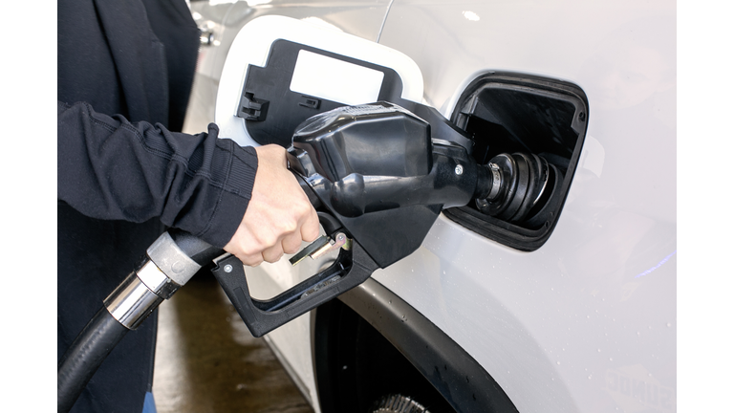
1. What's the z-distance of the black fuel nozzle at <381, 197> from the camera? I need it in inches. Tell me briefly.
About 25.4 in.
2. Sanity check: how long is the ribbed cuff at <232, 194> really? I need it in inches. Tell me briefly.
Estimated 3.7 in.
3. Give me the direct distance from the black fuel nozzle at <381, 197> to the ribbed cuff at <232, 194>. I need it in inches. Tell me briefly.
My estimate is 5.4 in.
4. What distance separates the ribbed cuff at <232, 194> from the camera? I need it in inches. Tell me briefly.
Somewhere near 24.7 in.
